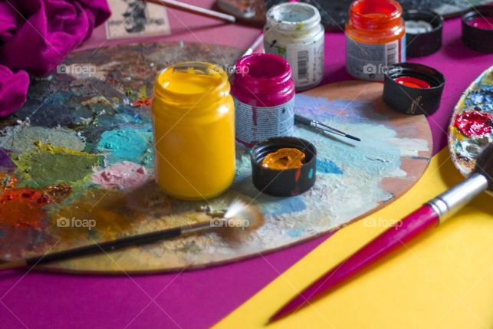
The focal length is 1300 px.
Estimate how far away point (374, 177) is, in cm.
91.9
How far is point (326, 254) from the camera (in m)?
0.857
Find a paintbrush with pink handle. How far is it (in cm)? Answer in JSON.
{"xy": [425, 217], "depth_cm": 86.4}
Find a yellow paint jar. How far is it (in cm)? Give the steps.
Pixel: (194, 131)
Endpoints: (191, 62), (195, 199)
Size in pixels = √((195 − 191)² + (199 − 62)²) = 137 px
True size ≈ 9.2 cm
Depth = focal length × true size / size in pixels = 1300 × 9.2 / 137 = 87.3 cm
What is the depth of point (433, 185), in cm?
91.7
